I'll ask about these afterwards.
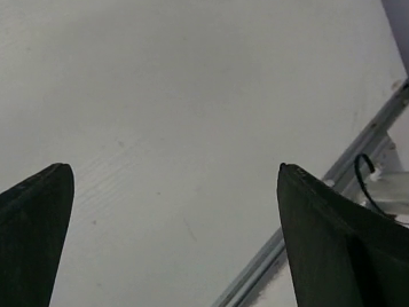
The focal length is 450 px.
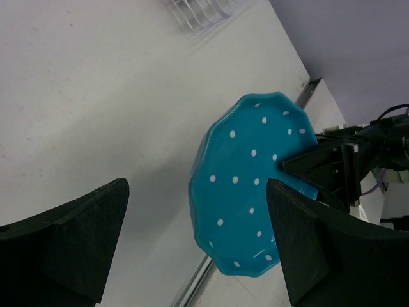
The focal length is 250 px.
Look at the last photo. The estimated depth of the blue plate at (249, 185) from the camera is 28 centimeters.
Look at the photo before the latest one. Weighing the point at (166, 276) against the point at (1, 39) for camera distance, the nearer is the point at (1, 39).
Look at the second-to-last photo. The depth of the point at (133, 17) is 44 centimeters.
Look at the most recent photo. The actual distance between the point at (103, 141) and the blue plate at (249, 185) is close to 23 centimeters.
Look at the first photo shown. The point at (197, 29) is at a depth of 50 centimeters.
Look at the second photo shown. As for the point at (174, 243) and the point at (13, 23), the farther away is the point at (174, 243).
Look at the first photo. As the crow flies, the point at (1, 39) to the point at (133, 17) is 14 centimeters.
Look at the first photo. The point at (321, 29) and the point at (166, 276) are 42 centimeters apart.
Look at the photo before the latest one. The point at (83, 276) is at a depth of 40 centimeters.
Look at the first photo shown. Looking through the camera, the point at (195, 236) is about 49 centimeters away.
